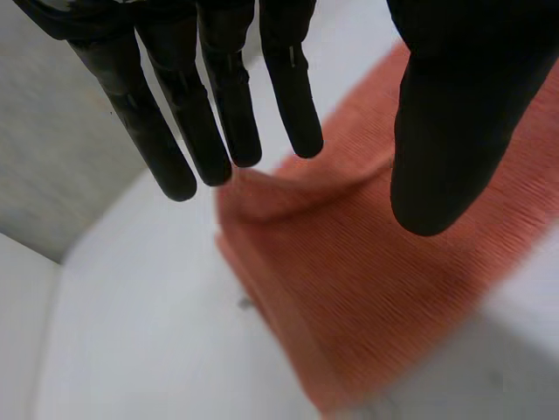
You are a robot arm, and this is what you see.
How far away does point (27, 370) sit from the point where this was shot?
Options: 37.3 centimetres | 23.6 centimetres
37.3 centimetres
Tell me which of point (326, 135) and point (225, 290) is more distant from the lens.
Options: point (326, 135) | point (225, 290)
point (326, 135)
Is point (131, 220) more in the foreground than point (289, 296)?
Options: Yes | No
No
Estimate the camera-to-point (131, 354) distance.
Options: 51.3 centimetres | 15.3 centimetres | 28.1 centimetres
28.1 centimetres
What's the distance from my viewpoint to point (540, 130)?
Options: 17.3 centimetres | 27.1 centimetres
17.3 centimetres
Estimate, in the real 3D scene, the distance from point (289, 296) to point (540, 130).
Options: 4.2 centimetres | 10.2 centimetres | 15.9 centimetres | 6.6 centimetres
15.9 centimetres
